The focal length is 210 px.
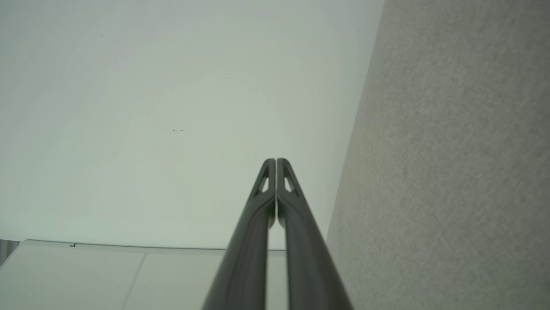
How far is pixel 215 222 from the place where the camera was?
956 mm

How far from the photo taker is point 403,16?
0.791ft

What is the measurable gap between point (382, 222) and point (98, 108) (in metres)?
0.855

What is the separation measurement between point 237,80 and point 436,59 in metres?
0.505

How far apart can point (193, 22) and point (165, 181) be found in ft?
1.949

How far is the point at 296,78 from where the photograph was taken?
0.590 metres

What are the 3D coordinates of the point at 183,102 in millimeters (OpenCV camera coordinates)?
(-281, -156, 653)

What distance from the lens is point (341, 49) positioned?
21.25 inches

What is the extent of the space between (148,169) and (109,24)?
491mm

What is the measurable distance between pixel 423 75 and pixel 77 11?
30.97 inches

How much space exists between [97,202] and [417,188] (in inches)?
47.61

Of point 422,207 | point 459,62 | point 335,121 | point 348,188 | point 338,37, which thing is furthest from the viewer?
point 335,121

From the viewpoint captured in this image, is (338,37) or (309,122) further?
(309,122)

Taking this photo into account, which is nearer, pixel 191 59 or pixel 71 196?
pixel 191 59

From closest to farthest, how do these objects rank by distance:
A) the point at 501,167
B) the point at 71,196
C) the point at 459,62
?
the point at 501,167 < the point at 459,62 < the point at 71,196

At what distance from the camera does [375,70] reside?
1.053 ft

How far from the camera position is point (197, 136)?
2.368ft

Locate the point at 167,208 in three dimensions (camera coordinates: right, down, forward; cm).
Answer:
(-47.1, 24.9, 92.9)

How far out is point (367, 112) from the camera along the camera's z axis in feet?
1.122

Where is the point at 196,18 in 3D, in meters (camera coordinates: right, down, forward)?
(-0.193, -0.334, 0.519)

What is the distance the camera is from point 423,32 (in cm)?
20.3

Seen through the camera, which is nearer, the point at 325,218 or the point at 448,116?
the point at 448,116

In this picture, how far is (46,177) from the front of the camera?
0.863 metres
